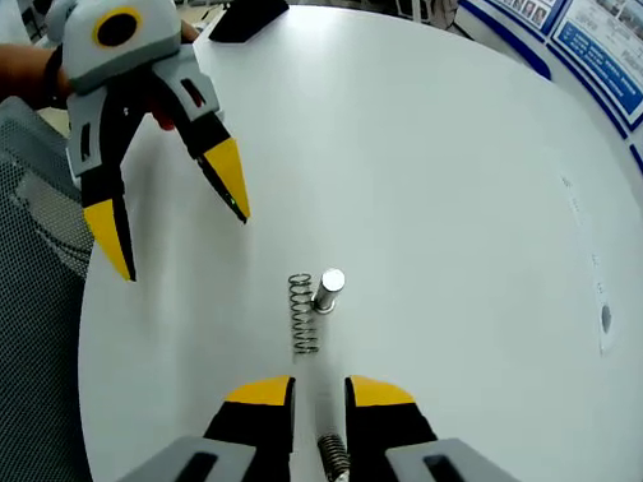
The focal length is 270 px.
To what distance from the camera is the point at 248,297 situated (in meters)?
0.179

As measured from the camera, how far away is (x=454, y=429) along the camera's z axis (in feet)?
0.485

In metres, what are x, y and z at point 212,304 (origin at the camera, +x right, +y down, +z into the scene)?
(-0.076, 0.044, 0.174)

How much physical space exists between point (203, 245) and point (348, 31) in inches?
17.57

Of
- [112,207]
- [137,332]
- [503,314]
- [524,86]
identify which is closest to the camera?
[112,207]

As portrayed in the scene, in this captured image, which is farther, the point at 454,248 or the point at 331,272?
the point at 454,248

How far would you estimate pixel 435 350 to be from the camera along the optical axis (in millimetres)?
174

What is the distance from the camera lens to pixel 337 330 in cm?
17.5

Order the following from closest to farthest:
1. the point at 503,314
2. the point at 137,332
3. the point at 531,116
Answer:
1. the point at 137,332
2. the point at 503,314
3. the point at 531,116

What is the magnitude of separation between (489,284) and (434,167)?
0.125m

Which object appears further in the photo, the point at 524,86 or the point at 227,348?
the point at 524,86

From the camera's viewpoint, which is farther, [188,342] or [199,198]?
[199,198]

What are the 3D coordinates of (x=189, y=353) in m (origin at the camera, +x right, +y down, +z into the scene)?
(-0.091, 0.077, 0.157)

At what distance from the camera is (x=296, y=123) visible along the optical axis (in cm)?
25.2

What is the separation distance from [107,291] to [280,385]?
175 millimetres

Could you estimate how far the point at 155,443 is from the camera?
12.4 centimetres

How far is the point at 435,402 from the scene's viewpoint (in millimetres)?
157

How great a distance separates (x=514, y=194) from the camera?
0.248 m

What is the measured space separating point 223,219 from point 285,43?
31.8 cm

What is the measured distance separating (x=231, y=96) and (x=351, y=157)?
16.1 cm

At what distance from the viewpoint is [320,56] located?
31.8 centimetres

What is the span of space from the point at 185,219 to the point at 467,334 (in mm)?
243

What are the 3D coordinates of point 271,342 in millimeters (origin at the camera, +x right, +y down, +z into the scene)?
(-33, 67, 168)
